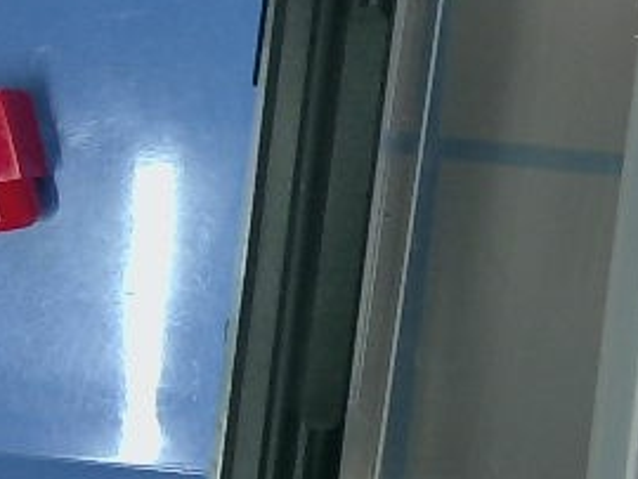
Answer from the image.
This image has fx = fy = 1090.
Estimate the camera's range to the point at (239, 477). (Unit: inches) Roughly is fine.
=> ~12 in
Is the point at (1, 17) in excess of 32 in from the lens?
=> No
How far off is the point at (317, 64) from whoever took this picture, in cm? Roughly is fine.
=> ~29 cm
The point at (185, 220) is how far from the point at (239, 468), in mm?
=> ~194 mm
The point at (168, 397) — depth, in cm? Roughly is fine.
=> ~49 cm
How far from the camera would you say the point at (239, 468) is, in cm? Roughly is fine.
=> ~30 cm
